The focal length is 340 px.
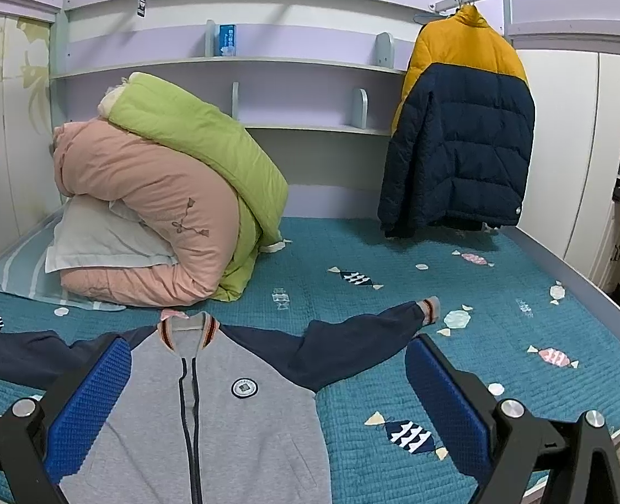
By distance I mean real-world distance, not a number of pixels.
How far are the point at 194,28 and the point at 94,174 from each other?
72.4 cm

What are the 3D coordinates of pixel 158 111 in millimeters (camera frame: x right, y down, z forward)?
(-382, -365, 761)

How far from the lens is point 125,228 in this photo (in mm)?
744

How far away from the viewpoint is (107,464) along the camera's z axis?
377 mm

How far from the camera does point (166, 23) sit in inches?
38.70

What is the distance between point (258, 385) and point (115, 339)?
56.3 cm

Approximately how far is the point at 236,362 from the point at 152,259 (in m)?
0.324

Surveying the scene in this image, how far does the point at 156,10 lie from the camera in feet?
3.119

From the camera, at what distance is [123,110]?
2.284 ft

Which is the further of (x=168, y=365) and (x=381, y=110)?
(x=381, y=110)

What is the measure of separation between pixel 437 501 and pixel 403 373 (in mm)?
303

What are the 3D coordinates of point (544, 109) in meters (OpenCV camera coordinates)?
(0.969, -0.552, 1.046)

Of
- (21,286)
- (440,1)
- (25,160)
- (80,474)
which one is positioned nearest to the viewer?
(80,474)

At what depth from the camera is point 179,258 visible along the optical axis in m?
0.766

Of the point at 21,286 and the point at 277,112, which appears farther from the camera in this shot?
the point at 277,112

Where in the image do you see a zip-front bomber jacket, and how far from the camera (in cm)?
(200,412), 52.9 cm

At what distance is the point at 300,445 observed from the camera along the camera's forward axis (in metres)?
0.494

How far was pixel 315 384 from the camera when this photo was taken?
625mm
